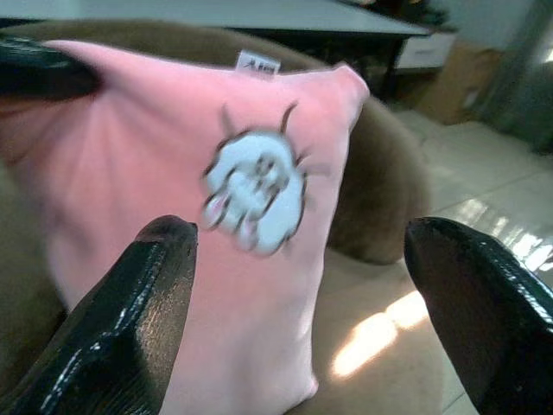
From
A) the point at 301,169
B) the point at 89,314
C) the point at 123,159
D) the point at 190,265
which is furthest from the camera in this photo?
the point at 301,169

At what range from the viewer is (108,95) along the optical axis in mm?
195

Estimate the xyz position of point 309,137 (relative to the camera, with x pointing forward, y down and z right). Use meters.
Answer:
(0.240, -0.046, 0.023)

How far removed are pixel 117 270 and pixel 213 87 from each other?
6.91 inches

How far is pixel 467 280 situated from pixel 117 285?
0.233 ft

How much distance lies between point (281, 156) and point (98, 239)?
123 mm

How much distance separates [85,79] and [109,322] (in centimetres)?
17.3

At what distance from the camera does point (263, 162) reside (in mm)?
228

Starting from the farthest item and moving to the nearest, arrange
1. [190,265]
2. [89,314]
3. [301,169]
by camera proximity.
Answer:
[301,169], [190,265], [89,314]

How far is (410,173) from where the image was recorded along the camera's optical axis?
58.5 cm

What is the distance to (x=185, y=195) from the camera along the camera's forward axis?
0.212 m

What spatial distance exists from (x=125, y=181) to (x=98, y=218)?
2.5 cm

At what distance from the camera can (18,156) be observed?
0.190 m

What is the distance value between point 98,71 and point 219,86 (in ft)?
0.230

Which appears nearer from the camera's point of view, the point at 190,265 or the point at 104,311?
the point at 104,311

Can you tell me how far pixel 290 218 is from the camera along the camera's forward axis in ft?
0.820

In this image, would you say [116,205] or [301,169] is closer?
[116,205]

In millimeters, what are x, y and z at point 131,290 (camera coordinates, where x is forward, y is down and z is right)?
(64, 15, -26)

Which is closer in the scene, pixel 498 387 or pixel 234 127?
pixel 498 387

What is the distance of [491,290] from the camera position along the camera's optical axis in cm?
6.8

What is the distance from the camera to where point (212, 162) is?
21.4 cm

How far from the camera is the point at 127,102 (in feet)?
0.645

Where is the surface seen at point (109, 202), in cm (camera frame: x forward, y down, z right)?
(20.0, -0.1, -9.5)
